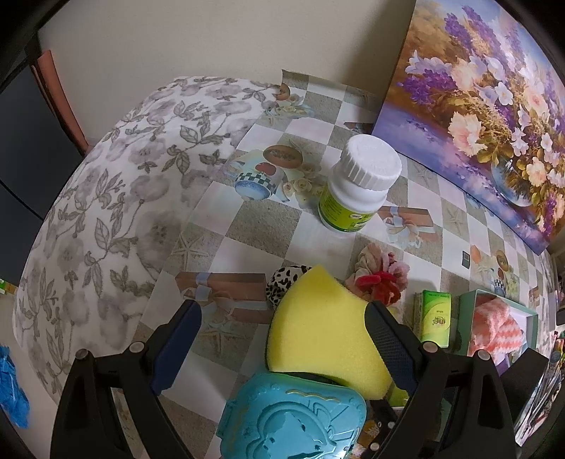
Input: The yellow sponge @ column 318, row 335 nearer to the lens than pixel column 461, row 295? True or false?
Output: True
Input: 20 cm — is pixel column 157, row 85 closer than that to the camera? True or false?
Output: False
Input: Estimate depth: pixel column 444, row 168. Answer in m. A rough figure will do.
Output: 0.28 m
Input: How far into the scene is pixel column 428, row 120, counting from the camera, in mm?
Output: 237 mm
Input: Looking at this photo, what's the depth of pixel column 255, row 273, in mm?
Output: 211 mm
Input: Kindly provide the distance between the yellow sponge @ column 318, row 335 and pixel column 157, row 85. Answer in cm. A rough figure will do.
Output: 69 cm
